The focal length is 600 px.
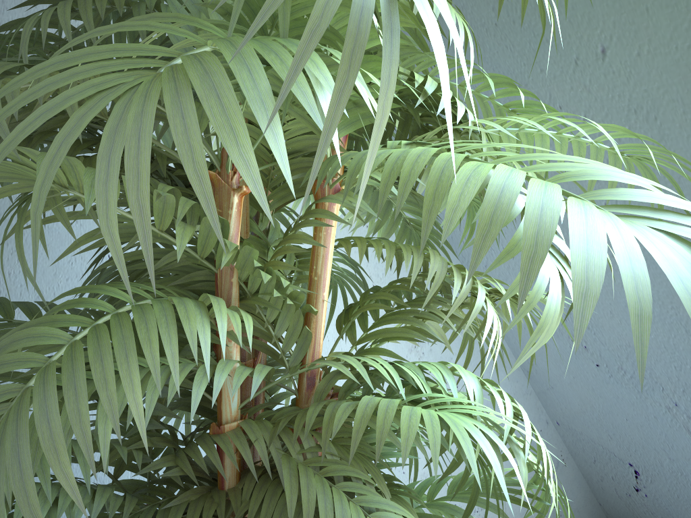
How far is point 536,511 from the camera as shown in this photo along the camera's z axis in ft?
2.38

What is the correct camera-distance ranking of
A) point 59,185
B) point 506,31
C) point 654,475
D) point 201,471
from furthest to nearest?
point 654,475
point 506,31
point 201,471
point 59,185

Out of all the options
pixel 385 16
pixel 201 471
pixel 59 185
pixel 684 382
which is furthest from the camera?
pixel 684 382

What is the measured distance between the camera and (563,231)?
1572 millimetres

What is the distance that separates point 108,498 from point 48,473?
0.37ft

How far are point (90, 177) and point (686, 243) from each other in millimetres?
372

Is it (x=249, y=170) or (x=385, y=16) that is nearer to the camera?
(x=385, y=16)

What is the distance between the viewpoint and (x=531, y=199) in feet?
1.00

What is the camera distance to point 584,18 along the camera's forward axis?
3.76 ft

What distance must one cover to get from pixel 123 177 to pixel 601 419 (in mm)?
1969

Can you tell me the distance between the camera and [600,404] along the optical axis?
1950 mm

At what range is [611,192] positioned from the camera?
325 mm

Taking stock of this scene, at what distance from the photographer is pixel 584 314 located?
0.25 m

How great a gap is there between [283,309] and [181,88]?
15.3 inches

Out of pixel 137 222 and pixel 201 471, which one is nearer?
pixel 137 222

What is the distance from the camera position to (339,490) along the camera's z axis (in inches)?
21.5

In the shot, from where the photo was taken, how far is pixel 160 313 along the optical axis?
1.58 feet

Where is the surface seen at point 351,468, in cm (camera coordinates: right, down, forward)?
(1, 20, 57)

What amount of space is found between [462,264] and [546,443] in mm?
804

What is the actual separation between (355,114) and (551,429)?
6.82 feet

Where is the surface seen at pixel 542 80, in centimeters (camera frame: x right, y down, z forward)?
(43, -39, 132)

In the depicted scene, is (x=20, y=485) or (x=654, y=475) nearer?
(x=20, y=485)

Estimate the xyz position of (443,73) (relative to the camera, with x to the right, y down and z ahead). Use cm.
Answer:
(4, -7, 22)
